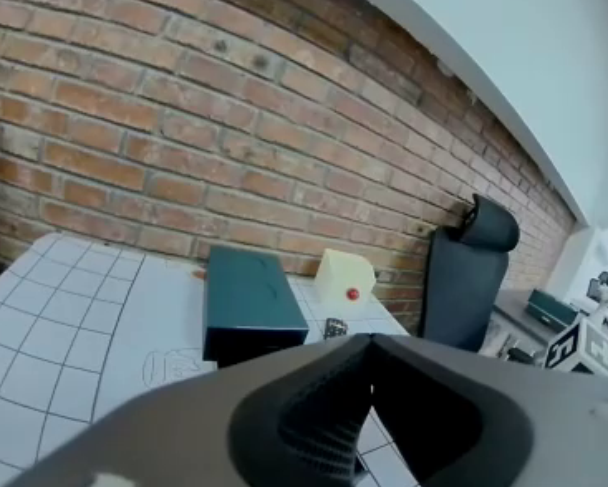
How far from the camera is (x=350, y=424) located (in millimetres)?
94

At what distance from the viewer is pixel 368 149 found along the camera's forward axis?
0.575 m

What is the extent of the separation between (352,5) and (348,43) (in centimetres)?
9.4

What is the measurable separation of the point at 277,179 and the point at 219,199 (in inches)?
5.13

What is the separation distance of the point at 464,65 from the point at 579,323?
60.8 centimetres

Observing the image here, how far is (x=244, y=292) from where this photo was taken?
428 mm

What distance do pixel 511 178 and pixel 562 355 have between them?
975 millimetres

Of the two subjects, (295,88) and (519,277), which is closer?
(295,88)

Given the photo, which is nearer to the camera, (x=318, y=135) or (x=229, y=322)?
(x=229, y=322)

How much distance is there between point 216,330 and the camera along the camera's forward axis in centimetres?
33.8

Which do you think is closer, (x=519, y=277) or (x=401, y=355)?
(x=401, y=355)

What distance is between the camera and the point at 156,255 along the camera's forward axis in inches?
21.32

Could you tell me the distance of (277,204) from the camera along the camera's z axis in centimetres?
57.4

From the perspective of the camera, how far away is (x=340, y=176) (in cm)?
58.7

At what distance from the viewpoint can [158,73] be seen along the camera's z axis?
0.396 metres

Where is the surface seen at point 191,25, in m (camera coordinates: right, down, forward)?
(-0.238, -0.393, 0.369)

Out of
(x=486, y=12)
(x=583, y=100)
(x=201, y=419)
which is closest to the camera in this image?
(x=201, y=419)

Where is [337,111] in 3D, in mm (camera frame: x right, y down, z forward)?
(65, -297, 514)

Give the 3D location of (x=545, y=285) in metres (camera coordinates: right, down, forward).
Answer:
(2.028, 0.446, 1.524)

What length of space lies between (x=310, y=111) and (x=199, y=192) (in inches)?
11.40

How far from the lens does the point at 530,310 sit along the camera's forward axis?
2.876 feet

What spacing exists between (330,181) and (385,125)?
20.3 centimetres

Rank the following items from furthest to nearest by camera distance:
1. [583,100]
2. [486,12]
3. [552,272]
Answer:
[552,272]
[583,100]
[486,12]
